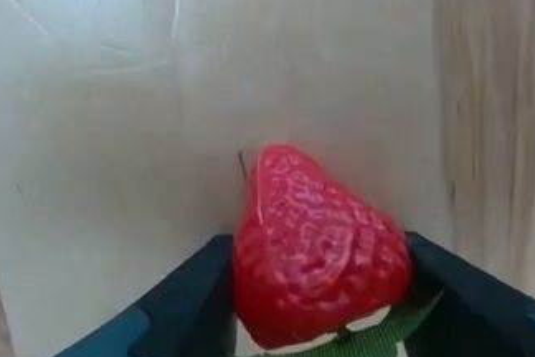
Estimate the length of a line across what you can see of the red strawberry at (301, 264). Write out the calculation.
Real size ≈ 3.0 cm
Endpoints: (249, 332), (355, 195)
Size in the image = √((355 − 249)² + (332 − 195)²) = 173 px
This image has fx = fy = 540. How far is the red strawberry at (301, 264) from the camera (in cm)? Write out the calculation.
Distance = focal length × real size ÷ size in the image = 540 × 3.0 ÷ 173 = 9.4 cm
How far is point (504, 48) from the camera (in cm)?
9.9
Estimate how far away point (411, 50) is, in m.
0.10
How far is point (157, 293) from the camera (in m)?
0.08
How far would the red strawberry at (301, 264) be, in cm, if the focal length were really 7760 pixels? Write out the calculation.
Distance = focal length × real size ÷ size in the image = 7760 × 3.0 ÷ 173 = 134.6 cm
